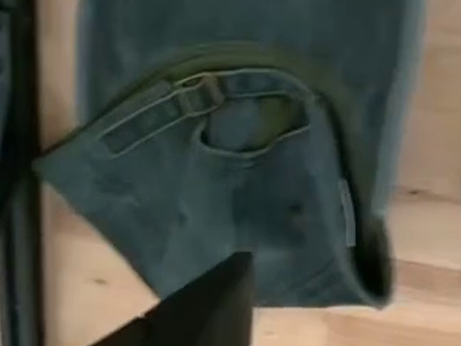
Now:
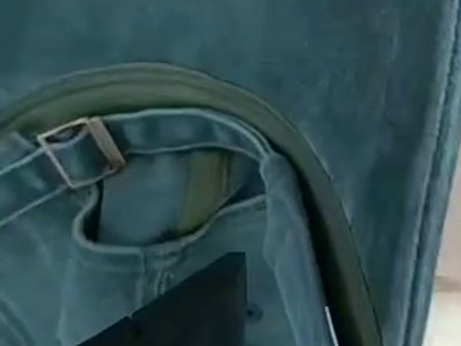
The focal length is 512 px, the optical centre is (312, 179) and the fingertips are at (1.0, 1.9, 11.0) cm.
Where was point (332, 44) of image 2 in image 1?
[350, 33]
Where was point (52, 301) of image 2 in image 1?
[175, 184]
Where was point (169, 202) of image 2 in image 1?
[250, 127]
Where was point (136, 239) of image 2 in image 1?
[232, 147]
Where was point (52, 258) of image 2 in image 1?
[178, 156]
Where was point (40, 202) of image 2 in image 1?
[172, 124]
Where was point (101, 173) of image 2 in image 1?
[210, 108]
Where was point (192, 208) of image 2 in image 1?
[263, 133]
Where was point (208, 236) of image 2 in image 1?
[272, 151]
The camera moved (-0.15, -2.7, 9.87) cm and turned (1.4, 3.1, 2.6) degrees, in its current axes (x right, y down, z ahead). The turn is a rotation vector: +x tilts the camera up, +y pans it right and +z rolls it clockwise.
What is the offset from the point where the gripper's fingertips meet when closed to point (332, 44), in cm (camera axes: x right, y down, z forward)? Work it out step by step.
Same point in image 1: (350, 33)
Lens distortion: small, but the point shifts too little to triangulate reliably
Depth ~ 16.0 cm
Right of the camera = (x - centre x) * depth / focal length = (332 - 312) * 16.0 / 512 = 0.6 cm
Down from the camera = (y - centre y) * depth / focal length = (44 - 179) * 16.0 / 512 = -4.2 cm
From the fingertips = (right, down, depth) - fingertips = (0.6, -4.2, 16.0) - (1.0, 1.9, 11.0) = (-0.4, -6.1, 5.0) cm
Between the fingers? no
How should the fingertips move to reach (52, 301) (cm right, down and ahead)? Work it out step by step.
Same point in image 1: (175, 184)
Lens distortion: small
Without the rotation = (175, 184) rotated by (-1.4, -3.1, -2.6) degrees = (145, 204)
Disparity in y = 204 - 301 = -97 px
Pixels from centre = 204 - 179 = 25 px
Depth = (focal length * move down - pixels from centre * move ahead) / disparity = (512 * (-2.7) - 25 * 9.87) / (-97) = (-1382.4 - 246.75) / (-97) = -1629.15 / (-97) = 16.8 cm
Right of the camera = (x - centre x) * depth / focal length = (52 - 312) * 16.8 / 512 = -8.5 cm
Down from the camera = (y - centre y) * depth / focal length = (301 - 179) * 16.8 / 512 = 4.0 cm
From the fingertips = (right, down, depth) - fingertips = (-8.5, 4.0, 16.8) - (1.0, 1.9, 11.0) = (-9.5, 2.1, 5.8) cm
Between the fingers? no
